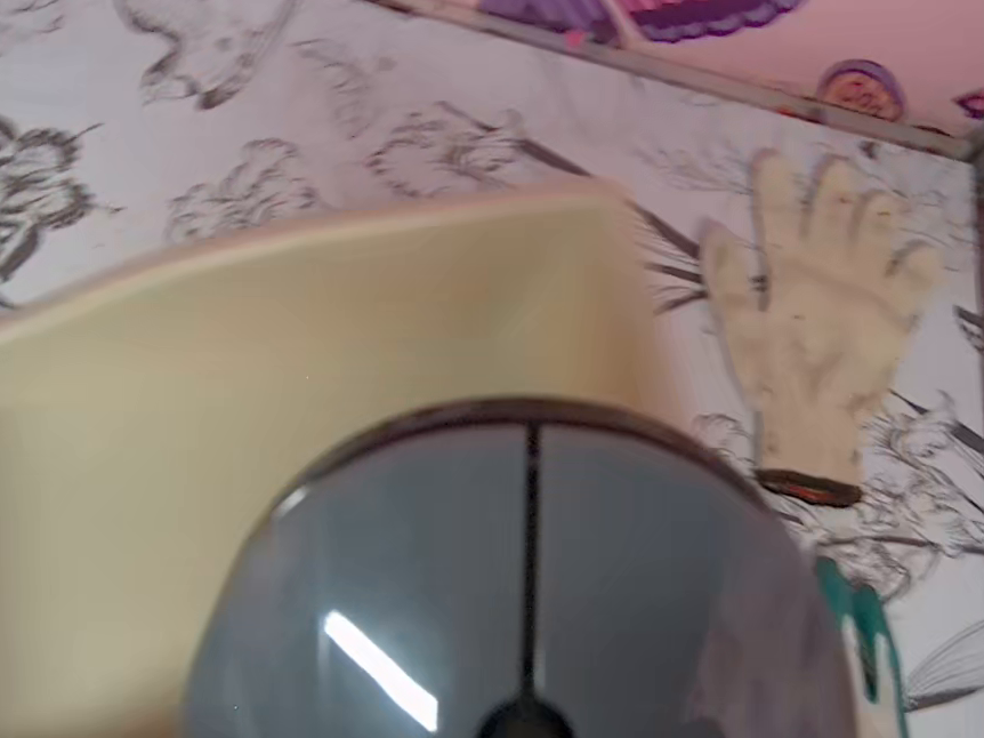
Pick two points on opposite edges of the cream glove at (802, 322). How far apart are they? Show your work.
Physical size ≈ 13.5 cm
Edges: (706, 286), (901, 359)
Size in the image = √((901 − 706)² + (359 − 286)²) = 208 px
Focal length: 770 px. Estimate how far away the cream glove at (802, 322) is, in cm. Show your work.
Distance from the camera = focal length × physical size ÷ size in the image = 770 × 13.5 ÷ 208 = 50.0 cm
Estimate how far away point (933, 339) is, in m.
0.51
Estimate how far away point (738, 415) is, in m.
0.47
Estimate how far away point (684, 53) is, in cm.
53.2
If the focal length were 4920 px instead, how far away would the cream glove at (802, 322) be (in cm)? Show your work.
Distance from the camera = focal length × physical size ÷ size in the image = 4920 × 13.5 ÷ 208 = 319.3 cm
